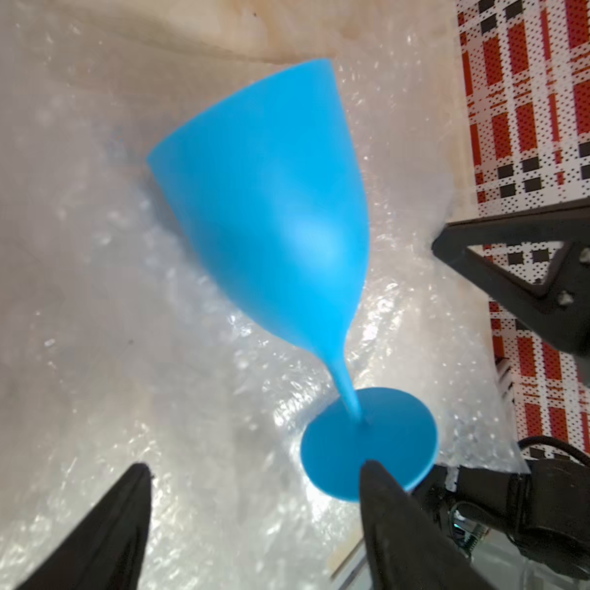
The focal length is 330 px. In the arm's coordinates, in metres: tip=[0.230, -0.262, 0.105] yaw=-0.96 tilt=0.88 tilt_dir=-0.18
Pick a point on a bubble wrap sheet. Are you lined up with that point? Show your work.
Bubble wrap sheet: at (14, 345)
Where the gripper would land if lowered straight down: (135, 417)
Gap right in the image ≈ -0.051 m
Gap up in the image ≈ 0.034 m
Image right, in the arm's axes = (cos(yaw), sin(yaw)) = (cos(-0.96), sin(-0.96)) = (0.574, -0.819)
Image up, in the arm's axes = (-sin(yaw), cos(yaw)) = (0.819, 0.574)
Move = gap right · image right + gap up · image up = -0.051 · (0.574, -0.819) + 0.034 · (0.819, 0.574) = (-0.001, 0.061) m
New position = tip + move = (0.230, -0.262) + (-0.001, 0.061) = (0.229, -0.201) m
Length of the move = √((-0.001)² + 0.061²) = 0.061 m
Lined up (within 0.02 m)? 0.061 ≥ 0.02, so no
